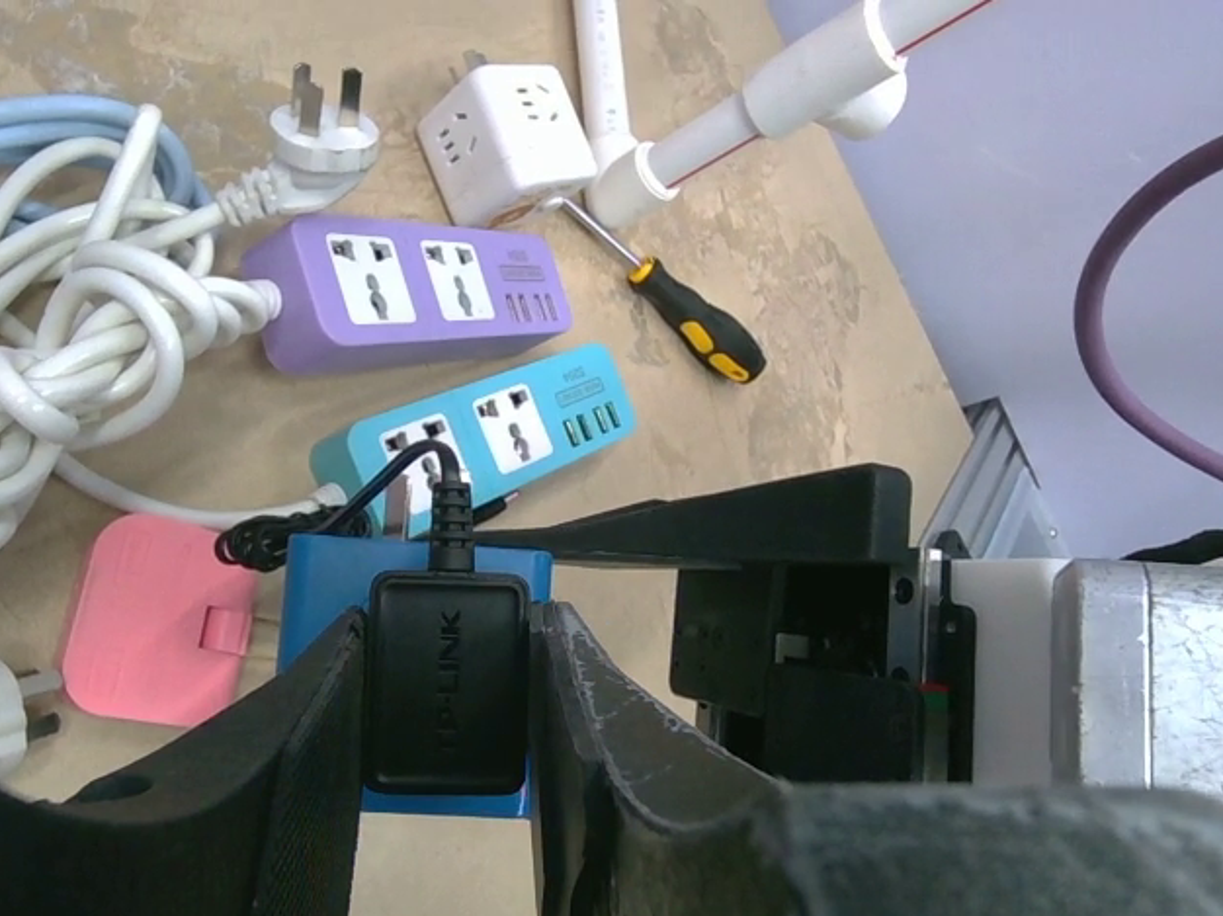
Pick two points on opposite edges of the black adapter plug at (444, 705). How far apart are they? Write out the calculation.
True size ≈ 3.4 cm
Opposite edges: (443, 793), (448, 572)
Size in pixels = √((448 − 443)² + (793 − 572)²) = 221 px
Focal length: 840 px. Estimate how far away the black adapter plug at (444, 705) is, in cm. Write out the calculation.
Distance = focal length × true size / size in pixels = 840 × 3.4 / 221 = 12.9 cm
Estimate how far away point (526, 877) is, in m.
0.353
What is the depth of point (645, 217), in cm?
46.0
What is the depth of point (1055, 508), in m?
0.789
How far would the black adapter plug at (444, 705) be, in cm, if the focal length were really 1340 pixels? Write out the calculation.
Distance = focal length × true size / size in pixels = 1340 × 3.4 / 221 = 20.6 cm
